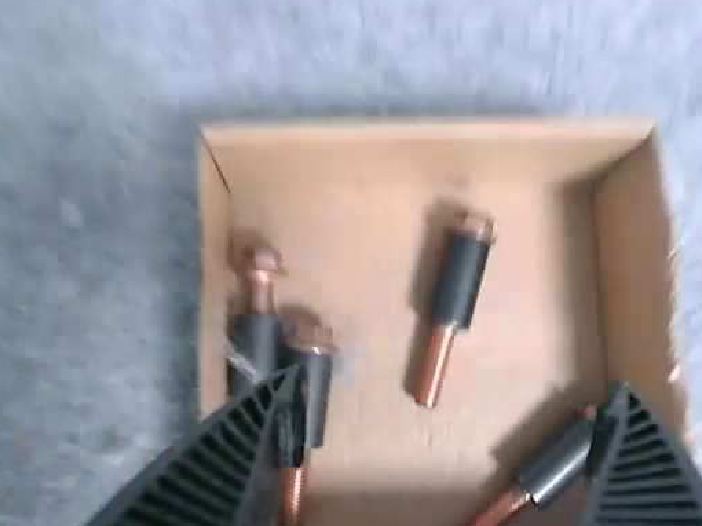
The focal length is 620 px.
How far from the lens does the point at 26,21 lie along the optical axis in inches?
10.52

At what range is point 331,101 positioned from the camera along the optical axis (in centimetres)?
26.6

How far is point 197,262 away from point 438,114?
0.12 meters

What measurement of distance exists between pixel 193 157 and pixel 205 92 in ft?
0.09

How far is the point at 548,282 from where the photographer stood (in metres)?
0.26

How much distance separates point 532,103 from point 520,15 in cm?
4.1

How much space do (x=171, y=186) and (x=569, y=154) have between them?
158 mm

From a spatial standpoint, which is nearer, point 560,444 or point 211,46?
point 560,444

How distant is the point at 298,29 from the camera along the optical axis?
0.27 m

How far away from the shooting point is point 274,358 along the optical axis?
0.762ft

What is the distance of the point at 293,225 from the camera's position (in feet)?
0.84

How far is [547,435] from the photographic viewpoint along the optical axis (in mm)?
243

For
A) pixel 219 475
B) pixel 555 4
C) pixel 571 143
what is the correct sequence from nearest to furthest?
pixel 219 475 < pixel 571 143 < pixel 555 4

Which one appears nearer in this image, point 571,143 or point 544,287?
point 571,143

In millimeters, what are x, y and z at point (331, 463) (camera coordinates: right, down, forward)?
(-8, 77, 239)

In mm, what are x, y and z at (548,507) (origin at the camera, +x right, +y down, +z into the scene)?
(75, 93, 236)

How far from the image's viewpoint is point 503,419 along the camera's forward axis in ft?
0.80

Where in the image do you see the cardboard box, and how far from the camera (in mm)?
(358,234), 256 mm
